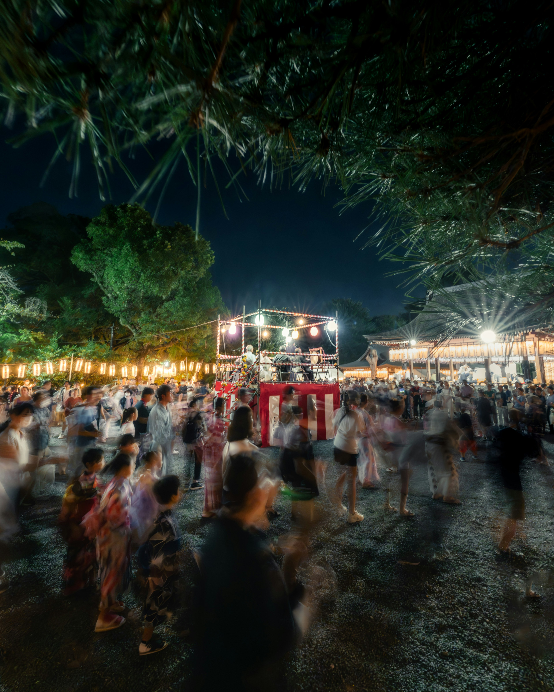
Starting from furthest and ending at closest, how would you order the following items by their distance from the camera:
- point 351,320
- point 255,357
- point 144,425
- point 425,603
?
1. point 351,320
2. point 255,357
3. point 144,425
4. point 425,603

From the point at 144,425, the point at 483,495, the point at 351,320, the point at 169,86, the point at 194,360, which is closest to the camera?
the point at 169,86

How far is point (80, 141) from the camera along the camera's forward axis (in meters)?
1.34

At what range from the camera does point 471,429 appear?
7773mm

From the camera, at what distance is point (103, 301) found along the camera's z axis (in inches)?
850

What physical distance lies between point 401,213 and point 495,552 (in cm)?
406

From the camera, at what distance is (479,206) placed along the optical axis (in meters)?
2.43

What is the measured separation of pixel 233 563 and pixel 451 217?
3.07 meters

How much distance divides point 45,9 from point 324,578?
14.6 ft

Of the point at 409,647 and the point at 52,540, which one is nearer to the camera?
the point at 409,647

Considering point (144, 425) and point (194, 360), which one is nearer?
point (144, 425)

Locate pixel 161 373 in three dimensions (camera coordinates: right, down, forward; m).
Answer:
(-8.48, 2.01, 22.98)

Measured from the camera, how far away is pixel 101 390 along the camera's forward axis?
6.54 meters

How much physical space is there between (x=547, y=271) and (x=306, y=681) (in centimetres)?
374

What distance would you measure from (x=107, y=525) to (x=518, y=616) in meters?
3.61

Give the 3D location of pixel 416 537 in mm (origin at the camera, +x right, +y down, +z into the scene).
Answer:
(1833, 2522, 4121)

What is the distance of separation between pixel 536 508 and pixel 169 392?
6.31 m

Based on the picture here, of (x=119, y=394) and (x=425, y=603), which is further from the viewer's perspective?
(x=119, y=394)

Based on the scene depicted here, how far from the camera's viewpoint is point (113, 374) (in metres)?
17.3

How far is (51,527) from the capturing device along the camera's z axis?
4.61 metres

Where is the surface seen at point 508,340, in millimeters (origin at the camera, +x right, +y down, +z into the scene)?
(3005, -68, 4070)

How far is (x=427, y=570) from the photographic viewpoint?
3.40 meters

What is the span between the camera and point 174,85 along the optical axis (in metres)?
1.44
